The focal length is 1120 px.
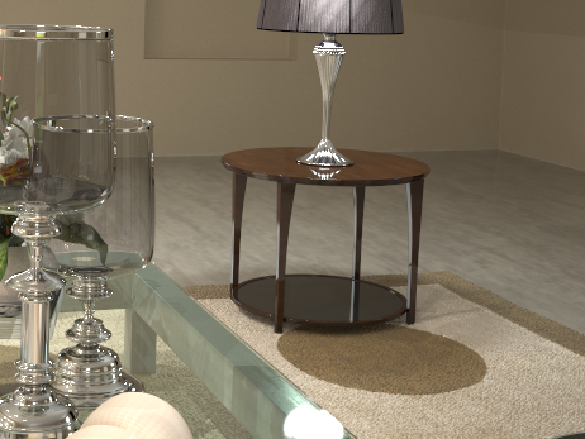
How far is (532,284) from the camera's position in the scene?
4331 millimetres

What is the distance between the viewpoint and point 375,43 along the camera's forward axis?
24.3ft

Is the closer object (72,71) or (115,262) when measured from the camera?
(72,71)

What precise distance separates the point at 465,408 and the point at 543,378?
368 millimetres

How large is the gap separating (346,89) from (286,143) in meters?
0.54

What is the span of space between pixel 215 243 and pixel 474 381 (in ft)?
5.73

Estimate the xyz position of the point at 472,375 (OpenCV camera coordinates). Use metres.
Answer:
(0.50, 0.43, 3.26)

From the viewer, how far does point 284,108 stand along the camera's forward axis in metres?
7.23

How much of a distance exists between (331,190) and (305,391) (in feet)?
10.1

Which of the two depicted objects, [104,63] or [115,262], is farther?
[115,262]

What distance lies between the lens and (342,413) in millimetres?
2915

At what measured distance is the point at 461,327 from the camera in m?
3.68

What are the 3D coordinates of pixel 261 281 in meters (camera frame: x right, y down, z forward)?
(-0.11, 0.21, 3.93)

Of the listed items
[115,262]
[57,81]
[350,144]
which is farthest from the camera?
[350,144]

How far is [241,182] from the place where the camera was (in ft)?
12.4

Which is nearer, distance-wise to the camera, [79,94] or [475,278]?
[79,94]

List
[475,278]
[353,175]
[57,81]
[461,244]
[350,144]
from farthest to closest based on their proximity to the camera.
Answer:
[350,144] → [461,244] → [475,278] → [353,175] → [57,81]

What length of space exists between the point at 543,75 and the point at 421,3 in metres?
0.92

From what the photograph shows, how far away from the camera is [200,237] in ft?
15.8

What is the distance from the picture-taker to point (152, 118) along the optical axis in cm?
690

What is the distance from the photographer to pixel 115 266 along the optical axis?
198cm

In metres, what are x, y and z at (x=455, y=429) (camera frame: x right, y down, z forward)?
(0.39, 0.50, 2.85)

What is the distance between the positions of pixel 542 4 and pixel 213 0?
7.05 ft
